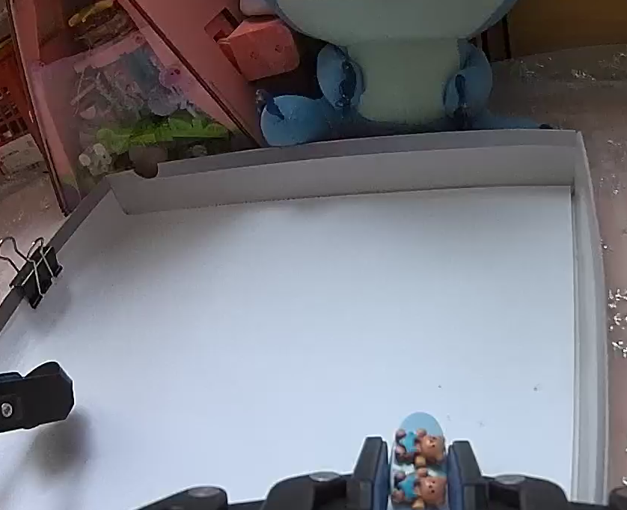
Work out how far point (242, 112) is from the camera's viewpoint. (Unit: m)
From where the picture was taken, point (242, 112) is about 0.334 meters away.

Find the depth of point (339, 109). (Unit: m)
Point (339, 109) appears at a camera distance of 0.300 meters.

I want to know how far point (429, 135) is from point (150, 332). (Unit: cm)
The distance separating point (429, 135) and point (150, 332) is roughly 17.5 centimeters.

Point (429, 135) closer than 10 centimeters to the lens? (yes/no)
No

